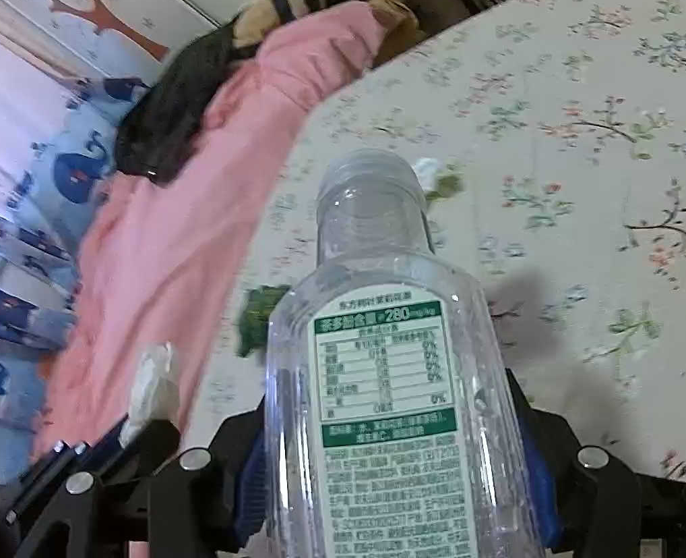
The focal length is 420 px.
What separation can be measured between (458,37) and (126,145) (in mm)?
1278

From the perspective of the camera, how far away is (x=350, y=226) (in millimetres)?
126

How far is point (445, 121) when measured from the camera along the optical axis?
302 millimetres

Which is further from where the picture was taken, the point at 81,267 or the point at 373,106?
the point at 81,267

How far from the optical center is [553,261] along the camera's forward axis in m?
0.18

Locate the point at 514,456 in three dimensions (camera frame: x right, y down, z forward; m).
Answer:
(0.034, 0.036, 0.073)

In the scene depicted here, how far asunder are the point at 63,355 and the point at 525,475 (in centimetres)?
141.6

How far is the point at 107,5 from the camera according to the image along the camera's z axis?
1.17 m

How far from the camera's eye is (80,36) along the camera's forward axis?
1.31m

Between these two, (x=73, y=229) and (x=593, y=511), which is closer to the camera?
(x=593, y=511)

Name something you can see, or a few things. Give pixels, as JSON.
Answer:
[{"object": "empty clear plastic bottle", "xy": [394, 451]}]

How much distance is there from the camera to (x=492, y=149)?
248 mm

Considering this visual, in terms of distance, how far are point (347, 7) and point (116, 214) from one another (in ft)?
3.26

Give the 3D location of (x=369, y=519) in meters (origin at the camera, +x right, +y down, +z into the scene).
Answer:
(0.004, 0.045, 0.068)

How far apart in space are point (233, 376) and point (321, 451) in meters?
0.28

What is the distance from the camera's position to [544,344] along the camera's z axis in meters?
0.16

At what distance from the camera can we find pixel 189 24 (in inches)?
48.60

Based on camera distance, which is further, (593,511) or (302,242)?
(302,242)
